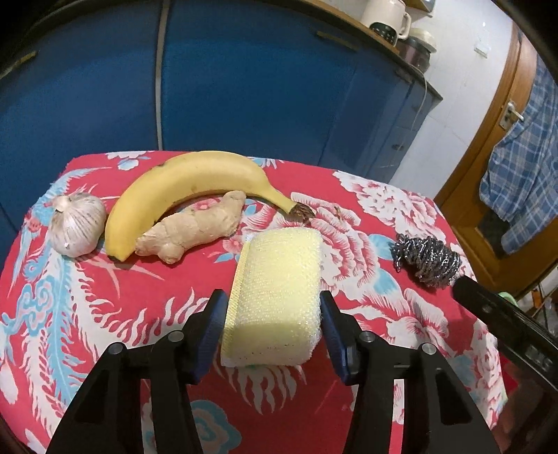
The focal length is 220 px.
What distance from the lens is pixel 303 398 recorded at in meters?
0.097

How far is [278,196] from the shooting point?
17.9cm

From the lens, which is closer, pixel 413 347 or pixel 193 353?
pixel 193 353

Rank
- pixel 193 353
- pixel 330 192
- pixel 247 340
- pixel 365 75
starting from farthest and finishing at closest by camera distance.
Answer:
1. pixel 365 75
2. pixel 330 192
3. pixel 247 340
4. pixel 193 353

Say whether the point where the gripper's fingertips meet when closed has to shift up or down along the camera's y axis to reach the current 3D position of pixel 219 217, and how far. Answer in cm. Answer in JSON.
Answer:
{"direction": "up", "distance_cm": 5.0}

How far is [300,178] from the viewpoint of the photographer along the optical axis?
0.225 metres

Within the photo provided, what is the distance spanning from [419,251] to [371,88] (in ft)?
1.952

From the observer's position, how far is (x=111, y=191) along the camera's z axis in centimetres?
16.2

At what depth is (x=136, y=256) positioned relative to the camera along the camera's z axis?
0.425ft

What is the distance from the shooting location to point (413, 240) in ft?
0.545

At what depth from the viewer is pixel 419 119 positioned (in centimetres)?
79.3

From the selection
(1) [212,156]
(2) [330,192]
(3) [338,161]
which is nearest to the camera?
(1) [212,156]

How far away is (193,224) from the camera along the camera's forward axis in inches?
5.30

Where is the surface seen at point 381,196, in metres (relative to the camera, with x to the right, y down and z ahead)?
(0.135, -0.054, 0.245)

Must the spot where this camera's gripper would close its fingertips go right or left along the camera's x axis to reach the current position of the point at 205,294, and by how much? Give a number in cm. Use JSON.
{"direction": "left", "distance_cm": 4.2}

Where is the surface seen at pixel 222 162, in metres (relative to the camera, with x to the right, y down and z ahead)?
(-0.043, -0.063, 0.165)

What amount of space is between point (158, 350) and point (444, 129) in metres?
1.339

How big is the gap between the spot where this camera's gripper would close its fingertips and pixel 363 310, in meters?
0.067

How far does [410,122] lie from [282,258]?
1073 millimetres

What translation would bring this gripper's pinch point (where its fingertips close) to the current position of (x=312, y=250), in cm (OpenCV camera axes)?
(2.4, -2.8, 0.1)

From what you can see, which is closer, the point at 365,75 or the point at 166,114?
the point at 166,114

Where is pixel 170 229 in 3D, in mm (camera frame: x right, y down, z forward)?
(-66, -6, 125)

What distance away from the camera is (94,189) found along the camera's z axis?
159 millimetres

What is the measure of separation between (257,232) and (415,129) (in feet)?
3.866

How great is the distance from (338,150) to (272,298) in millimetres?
666

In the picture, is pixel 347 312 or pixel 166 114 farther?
pixel 166 114

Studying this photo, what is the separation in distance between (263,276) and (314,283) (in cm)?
2.9
